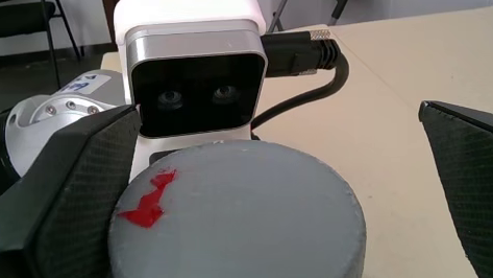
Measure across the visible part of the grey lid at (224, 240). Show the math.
Actual span ≈ 4.6 cm
Edges: (109, 240), (365, 240)
Span in pixels = 365 - 109 = 256 px
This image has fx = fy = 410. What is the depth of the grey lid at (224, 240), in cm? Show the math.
Depth = focal length × actual span / span in pixels = 410 × 4.6 / 256 = 7.4 cm
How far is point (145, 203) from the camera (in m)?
0.077
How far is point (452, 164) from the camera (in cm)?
8.7
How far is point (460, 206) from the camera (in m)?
0.084
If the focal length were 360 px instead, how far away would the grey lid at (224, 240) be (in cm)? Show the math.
Depth = focal length × actual span / span in pixels = 360 × 4.6 / 256 = 6.5 cm
